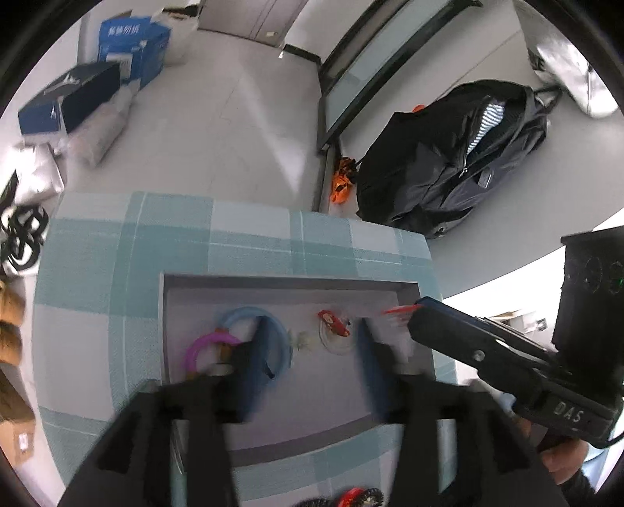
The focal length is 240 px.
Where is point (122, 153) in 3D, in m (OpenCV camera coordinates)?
(-0.618, -0.367, 0.538)

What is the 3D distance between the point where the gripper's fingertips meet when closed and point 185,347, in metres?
0.084

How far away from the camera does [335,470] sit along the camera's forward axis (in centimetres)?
15.0

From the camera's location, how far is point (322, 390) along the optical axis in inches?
6.81

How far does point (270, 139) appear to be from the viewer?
88.3 cm

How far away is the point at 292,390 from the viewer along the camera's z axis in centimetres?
16.1

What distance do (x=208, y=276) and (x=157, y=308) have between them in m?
0.069

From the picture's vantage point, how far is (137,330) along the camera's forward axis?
124mm

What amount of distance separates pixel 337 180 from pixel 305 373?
75.6 centimetres

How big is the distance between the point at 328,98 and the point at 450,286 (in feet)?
3.853

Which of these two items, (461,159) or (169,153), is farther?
(169,153)

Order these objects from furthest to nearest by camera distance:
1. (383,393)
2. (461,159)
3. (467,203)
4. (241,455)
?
(467,203) → (461,159) → (241,455) → (383,393)

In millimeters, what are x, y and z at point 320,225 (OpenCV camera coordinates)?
(9, -40, 233)

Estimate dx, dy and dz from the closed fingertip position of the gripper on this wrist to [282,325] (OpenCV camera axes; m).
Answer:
(-0.021, 0.008, 0.040)

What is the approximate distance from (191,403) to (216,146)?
0.880 metres

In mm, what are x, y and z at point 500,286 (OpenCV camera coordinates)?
(413, 44, 408)

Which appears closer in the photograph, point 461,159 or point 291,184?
point 461,159

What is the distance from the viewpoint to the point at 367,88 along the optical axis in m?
0.658

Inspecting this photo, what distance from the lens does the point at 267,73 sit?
111.9 cm

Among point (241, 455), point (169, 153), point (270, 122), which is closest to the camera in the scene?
point (241, 455)

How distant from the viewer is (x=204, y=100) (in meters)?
0.796

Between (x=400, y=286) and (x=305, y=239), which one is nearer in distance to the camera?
(x=400, y=286)

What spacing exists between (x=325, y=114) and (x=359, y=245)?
1117 mm

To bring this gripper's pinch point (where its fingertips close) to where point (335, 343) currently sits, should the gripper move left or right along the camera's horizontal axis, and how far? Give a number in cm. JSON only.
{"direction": "right", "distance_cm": 2.0}

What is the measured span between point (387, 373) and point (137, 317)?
15.2 cm

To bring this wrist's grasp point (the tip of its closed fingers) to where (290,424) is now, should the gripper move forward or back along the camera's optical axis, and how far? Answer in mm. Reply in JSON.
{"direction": "forward", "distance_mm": 20}

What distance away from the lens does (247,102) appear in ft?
3.011
